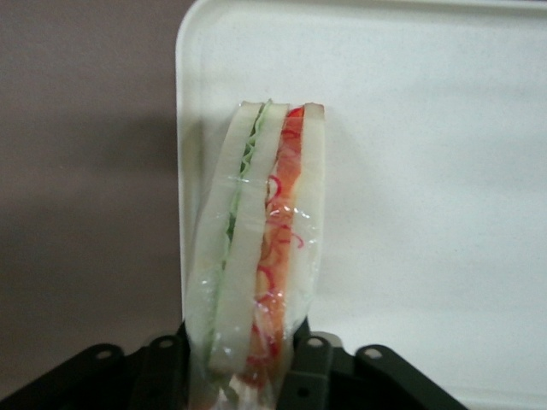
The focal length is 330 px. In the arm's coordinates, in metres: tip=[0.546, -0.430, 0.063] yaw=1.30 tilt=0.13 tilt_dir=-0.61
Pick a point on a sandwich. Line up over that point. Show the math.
Sandwich: at (261, 256)
Spot straight below the gripper: (261, 260)
Offset right in the image ≈ 0.009 m
Offset up in the image ≈ 0.046 m
Image right, in the arm's axes = (cos(yaw), sin(yaw)) = (cos(1.30), sin(1.30)) = (0.267, 0.964)
Image up, in the arm's axes = (-sin(yaw), cos(yaw)) = (-0.964, 0.267)
Move = offset right × image right + offset up × image up = 0.009 × (0.267, 0.964) + 0.046 × (-0.964, 0.267) = (-0.042, 0.021) m
New position = tip + move = (0.546, -0.430) + (-0.042, 0.021) = (0.504, -0.409) m
Length of the move = √((-0.042)² + 0.021²) = 0.047 m
Lined up to begin with (within 0.02 m)? 0.047 ≥ 0.02, so no
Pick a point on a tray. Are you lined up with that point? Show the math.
Tray: at (410, 172)
Spot straight below the gripper: (261, 260)
Offset right in the image ≈ 0.093 m
Offset up in the image ≈ 0.061 m
Image right, in the arm's axes = (cos(yaw), sin(yaw)) = (cos(1.30), sin(1.30)) = (0.267, 0.964)
Image up, in the arm's axes = (-sin(yaw), cos(yaw)) = (-0.964, 0.267)
Move = offset right × image right + offset up × image up = 0.093 × (0.267, 0.964) + 0.061 × (-0.964, 0.267) = (-0.034, 0.106) m
New position = tip + move = (0.546, -0.430) + (-0.034, 0.106) = (0.512, -0.324) m
Length of the move = √((-0.034)² + 0.106²) = 0.111 m
Lined up (within 0.02 m)? 0.111 ≥ 0.02, so no
